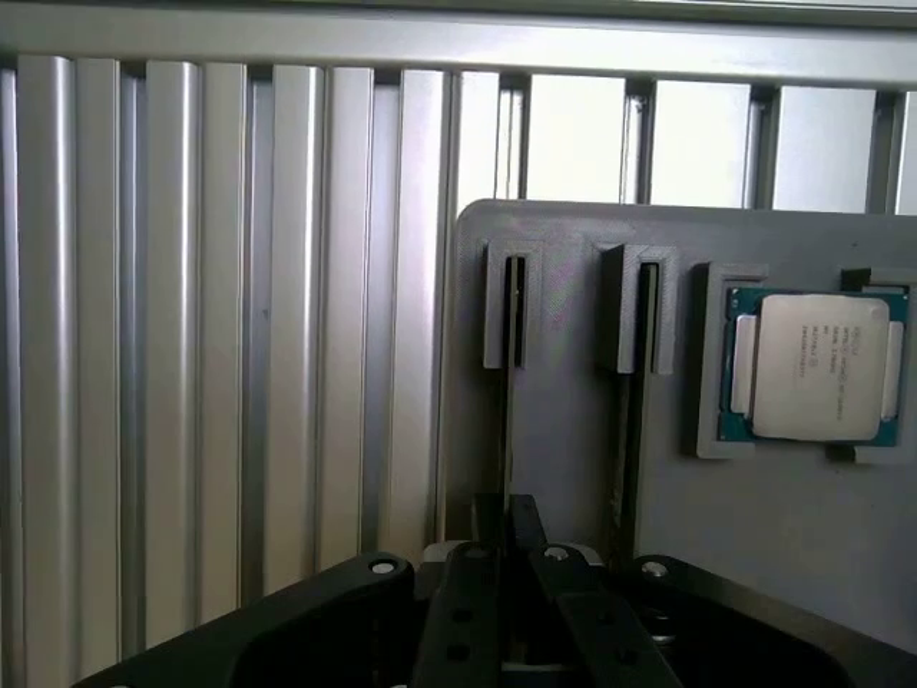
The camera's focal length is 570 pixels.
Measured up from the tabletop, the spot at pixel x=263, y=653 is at 10.3 centimeters.
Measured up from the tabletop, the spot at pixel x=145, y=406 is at 0.0 centimeters.
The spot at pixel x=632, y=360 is 3.1 centimeters above the tabletop.
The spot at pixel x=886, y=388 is 2.0 centimeters above the tabletop.
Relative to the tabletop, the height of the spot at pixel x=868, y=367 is 2.2 centimeters.
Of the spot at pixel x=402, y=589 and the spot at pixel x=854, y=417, the spot at pixel x=402, y=589 is higher.
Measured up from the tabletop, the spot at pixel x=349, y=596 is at 9.2 centimeters.
